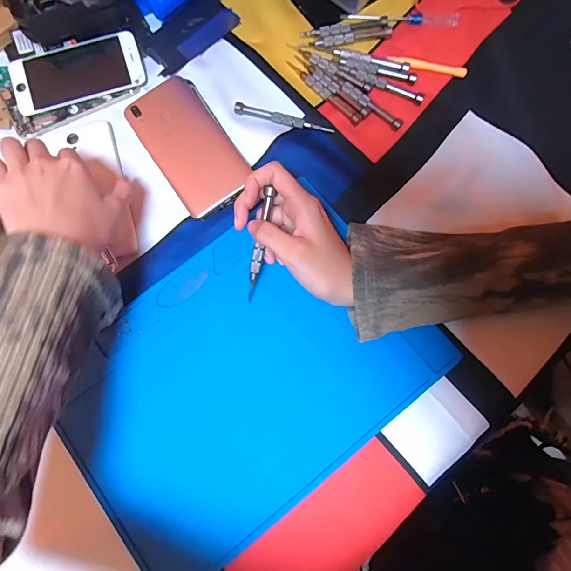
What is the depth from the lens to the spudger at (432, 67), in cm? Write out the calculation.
Edge pixels: (387, 59), (467, 73)
Actual size parallel to the image plane ~ 8.5 cm
Size in the image = sqrt((467 - 387)**2 + (73 - 59)**2) = 81 px
Focal length ~ 360 px
Distance = focal length * actual size / size in the image = 360 * 8.5 / 81 = 37.8 cm
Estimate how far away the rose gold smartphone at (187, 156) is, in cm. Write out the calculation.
Edge pixels: (152, 89), (228, 200)
Actual size parallel to the image plane ~ 13.6 cm
Size in the image = sqrt((228 - 152)**2 + (200 - 89)**2) = 135 px
Distance = focal length * actual size / size in the image = 360 * 13.6 / 135 = 36.3 cm
